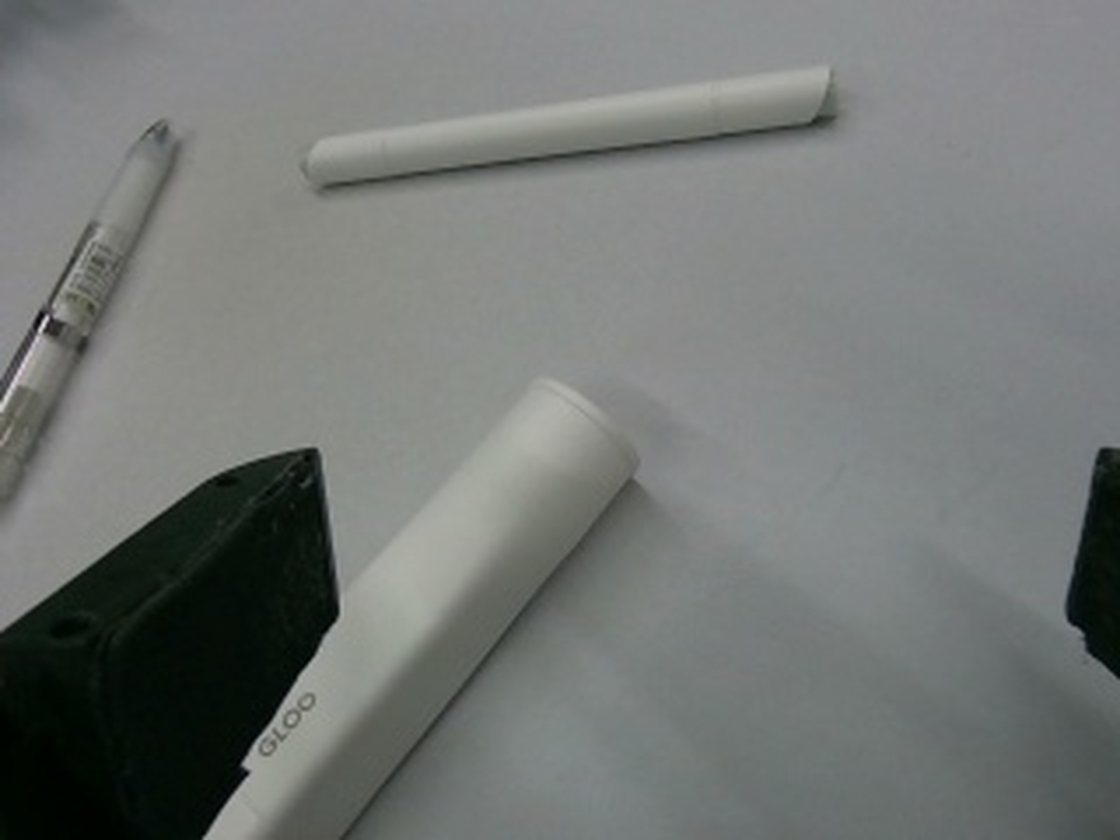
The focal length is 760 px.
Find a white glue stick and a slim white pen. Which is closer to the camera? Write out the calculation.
White glue stick: at (449, 593), depth ≈ 11.7 cm
Slim white pen: at (572, 120), depth ≈ 19.2 cm
Compare the depths: 11.7 < 19.2
Answer: white glue stick
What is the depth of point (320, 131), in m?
0.236
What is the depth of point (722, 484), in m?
0.138
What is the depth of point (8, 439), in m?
0.182
